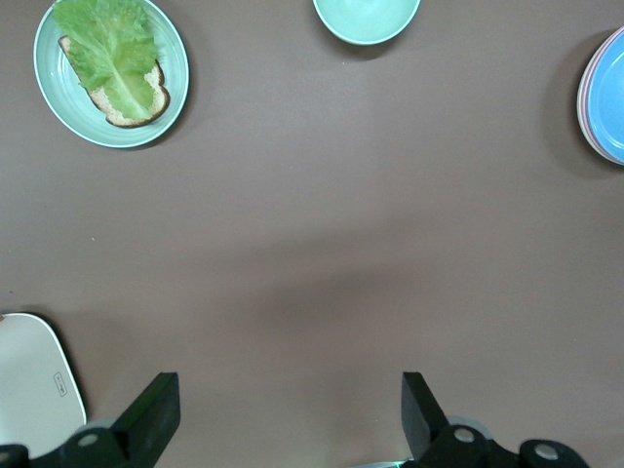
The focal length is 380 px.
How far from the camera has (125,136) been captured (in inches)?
20.52

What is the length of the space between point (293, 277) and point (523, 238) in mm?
354

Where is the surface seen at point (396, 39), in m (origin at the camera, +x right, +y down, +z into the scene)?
(0.110, -0.269, 0.508)

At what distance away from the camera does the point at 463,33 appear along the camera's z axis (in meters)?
0.508

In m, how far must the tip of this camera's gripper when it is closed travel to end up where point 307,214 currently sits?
0.405

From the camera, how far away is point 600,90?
1.650ft

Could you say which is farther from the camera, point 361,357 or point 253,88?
point 361,357

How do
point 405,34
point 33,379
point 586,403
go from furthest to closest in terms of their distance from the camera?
point 586,403 → point 33,379 → point 405,34

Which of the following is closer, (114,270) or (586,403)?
(114,270)

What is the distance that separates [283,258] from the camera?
0.572 m

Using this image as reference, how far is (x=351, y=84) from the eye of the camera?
52.0 cm

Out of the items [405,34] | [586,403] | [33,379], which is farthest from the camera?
[586,403]

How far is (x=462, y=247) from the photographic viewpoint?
57.2 centimetres

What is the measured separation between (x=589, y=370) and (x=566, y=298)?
0.139 m

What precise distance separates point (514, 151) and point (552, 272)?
20.0 centimetres

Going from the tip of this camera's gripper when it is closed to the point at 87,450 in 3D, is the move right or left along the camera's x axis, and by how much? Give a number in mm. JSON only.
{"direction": "left", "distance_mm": 50}

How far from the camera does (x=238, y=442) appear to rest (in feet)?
2.112

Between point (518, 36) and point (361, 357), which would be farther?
point (361, 357)

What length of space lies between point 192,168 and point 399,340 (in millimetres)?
413

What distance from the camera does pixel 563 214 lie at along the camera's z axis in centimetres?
56.4

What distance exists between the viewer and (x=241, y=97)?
0.522 metres

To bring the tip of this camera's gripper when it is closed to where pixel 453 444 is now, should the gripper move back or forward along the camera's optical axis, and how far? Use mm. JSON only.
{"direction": "back", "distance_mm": 64}

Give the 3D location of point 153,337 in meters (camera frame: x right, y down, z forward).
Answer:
(-0.257, 0.159, 0.599)

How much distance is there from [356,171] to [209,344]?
0.356 metres

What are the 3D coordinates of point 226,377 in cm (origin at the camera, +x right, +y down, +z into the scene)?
(-14.5, 22.8, 61.6)

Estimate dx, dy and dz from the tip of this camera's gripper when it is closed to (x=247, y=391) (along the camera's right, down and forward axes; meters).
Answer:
(-0.102, 0.191, 0.458)

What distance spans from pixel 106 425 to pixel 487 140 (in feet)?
2.489
